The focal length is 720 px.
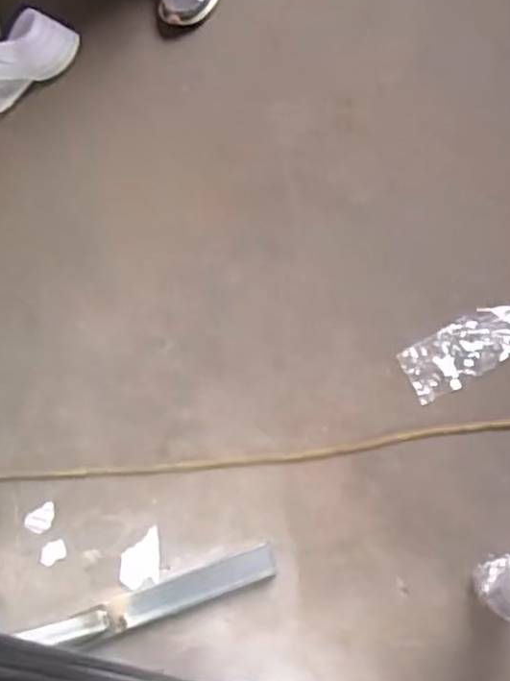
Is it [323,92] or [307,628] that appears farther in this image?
[323,92]

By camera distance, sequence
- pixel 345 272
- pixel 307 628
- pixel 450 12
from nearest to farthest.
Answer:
pixel 307 628, pixel 345 272, pixel 450 12

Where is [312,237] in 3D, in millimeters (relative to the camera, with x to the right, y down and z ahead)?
(101, -168, 1222)

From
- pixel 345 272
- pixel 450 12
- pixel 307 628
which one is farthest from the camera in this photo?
pixel 450 12

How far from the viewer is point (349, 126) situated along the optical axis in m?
1.256

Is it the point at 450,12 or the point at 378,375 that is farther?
the point at 450,12

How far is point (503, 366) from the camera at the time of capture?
1.119 meters

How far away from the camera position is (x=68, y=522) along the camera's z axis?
1157 millimetres

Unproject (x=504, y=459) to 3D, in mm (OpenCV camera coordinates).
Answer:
(386, 185, 1067)

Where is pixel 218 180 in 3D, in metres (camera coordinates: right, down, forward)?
(-0.057, -0.272, 1.285)

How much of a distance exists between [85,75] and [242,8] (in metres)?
0.318

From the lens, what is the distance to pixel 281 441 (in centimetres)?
112.8

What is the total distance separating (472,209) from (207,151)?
0.470 metres

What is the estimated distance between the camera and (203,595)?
1047 millimetres

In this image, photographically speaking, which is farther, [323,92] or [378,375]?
[323,92]

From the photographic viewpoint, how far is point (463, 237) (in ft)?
3.911

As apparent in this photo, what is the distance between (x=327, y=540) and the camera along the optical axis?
1064 millimetres

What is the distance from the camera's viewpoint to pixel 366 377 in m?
1.147

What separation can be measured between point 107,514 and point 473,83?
38.81 inches

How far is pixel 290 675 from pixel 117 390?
20.58 inches

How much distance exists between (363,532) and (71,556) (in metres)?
0.457

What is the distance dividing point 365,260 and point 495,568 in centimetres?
53.1

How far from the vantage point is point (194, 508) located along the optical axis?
1121 mm
